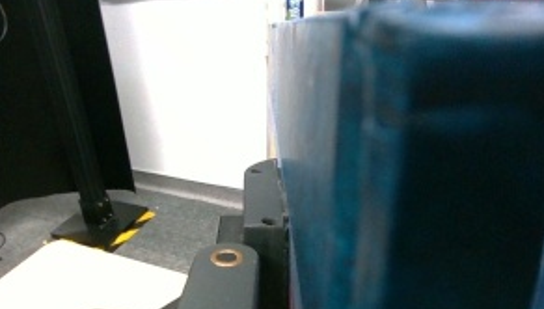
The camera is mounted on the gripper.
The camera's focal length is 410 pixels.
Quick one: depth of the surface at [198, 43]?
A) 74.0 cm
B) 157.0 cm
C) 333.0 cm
B)
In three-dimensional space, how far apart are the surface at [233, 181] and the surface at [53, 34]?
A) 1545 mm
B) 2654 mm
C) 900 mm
C)
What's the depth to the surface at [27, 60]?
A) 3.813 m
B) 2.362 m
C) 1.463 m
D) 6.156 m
C)
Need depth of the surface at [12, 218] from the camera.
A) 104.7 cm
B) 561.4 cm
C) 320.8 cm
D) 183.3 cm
D)
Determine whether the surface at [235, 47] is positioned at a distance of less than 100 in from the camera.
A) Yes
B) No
A)
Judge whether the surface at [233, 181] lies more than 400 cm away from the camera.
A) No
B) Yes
A)
